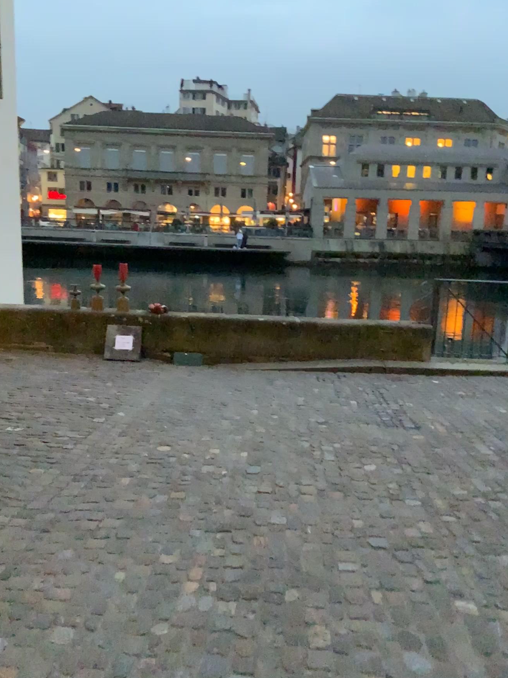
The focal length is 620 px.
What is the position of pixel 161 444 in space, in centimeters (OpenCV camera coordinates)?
(-66, 75, 438)

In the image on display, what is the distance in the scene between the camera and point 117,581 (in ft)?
8.25

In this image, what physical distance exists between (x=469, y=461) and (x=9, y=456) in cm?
306

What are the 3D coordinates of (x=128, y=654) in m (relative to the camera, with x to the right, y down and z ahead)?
(-0.42, 1.05, 2.05)

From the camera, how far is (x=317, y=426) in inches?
192

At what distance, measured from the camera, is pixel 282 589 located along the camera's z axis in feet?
8.13

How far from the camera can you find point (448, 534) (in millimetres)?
3029

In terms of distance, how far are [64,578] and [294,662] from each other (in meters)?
1.04

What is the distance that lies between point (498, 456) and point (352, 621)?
242cm

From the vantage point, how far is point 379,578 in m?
2.60

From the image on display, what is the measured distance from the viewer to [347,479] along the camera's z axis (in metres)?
3.77

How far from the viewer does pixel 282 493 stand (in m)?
3.51

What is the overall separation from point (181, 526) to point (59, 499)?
77cm

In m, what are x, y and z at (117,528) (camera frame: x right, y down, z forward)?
(-0.67, 0.93, 2.99)

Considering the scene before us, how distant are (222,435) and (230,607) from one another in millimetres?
2308

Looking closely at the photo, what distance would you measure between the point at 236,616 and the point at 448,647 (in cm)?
76

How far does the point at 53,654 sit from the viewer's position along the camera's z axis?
2030 millimetres

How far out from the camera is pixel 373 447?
4414 millimetres
